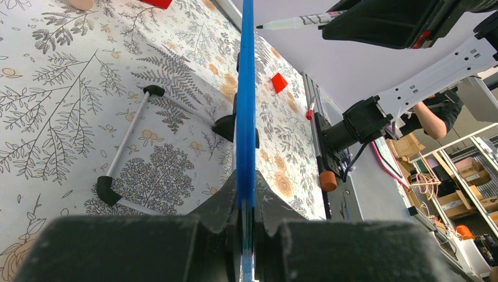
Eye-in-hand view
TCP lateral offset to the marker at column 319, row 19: 6.7 cm to the right
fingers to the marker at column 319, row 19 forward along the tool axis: 15.9 cm
